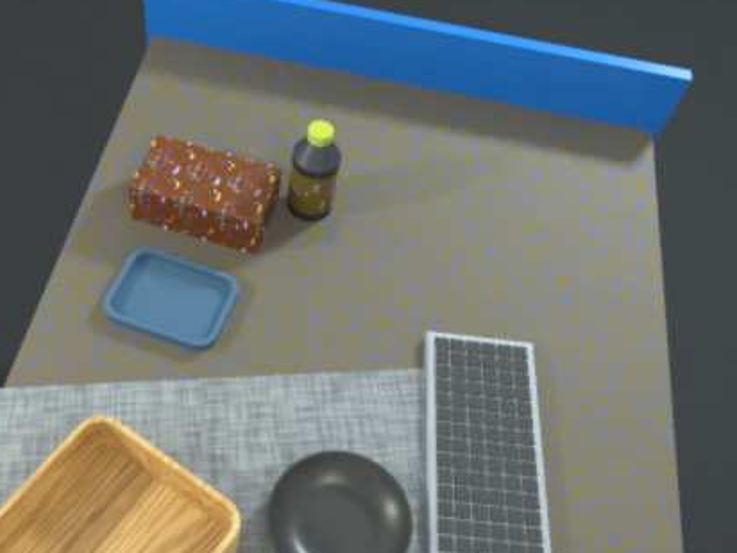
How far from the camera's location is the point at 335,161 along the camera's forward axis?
1.06m

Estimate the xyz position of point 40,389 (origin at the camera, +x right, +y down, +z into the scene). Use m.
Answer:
(-0.368, 0.125, 0.924)

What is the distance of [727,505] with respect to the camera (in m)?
1.92

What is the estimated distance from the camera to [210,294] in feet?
3.39

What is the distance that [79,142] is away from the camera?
2.26 metres

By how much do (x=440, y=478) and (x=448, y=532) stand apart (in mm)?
60

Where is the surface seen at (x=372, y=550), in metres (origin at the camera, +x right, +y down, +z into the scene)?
(0.005, 0.284, 0.874)

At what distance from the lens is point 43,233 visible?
6.762 ft

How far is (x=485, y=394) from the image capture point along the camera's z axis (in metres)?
1.00

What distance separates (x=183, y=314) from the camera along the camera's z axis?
1011 millimetres

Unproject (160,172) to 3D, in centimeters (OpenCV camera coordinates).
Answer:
(-26.1, -13.0, 105.9)

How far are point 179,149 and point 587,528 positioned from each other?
0.67m

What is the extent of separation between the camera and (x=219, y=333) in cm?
99.7

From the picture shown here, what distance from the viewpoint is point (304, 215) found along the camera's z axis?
3.680 ft

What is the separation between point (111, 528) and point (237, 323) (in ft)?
0.95
